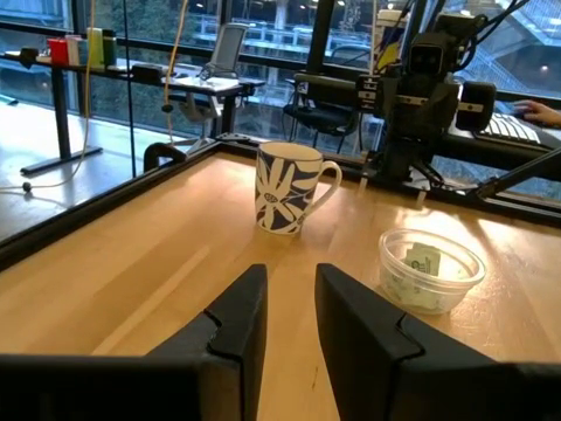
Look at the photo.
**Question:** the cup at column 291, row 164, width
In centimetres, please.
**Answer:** Roughly 11.3 centimetres.

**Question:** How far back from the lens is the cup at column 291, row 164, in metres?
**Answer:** Depth: 0.464 metres.

